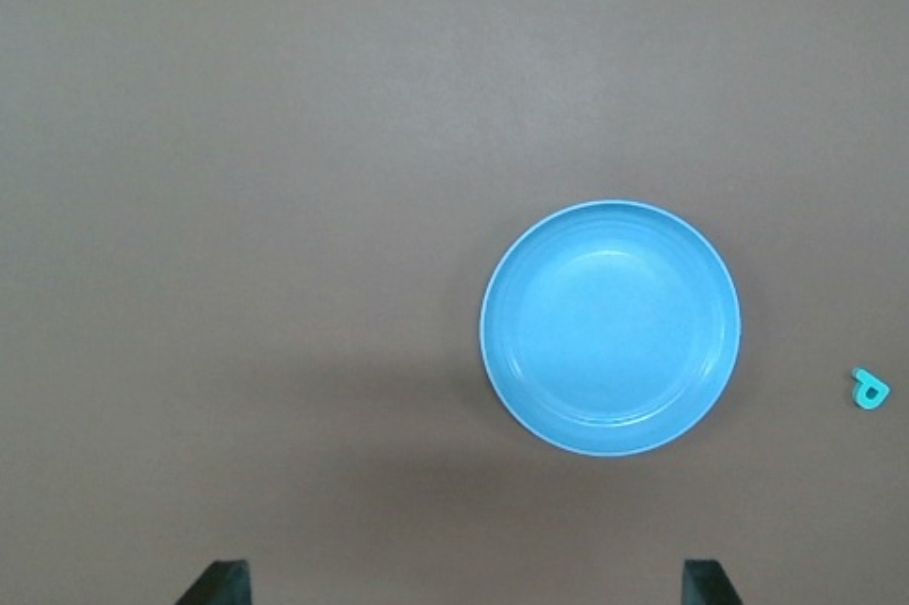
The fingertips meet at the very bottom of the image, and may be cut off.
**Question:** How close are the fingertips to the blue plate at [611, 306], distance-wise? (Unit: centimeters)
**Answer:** ~42.0 cm

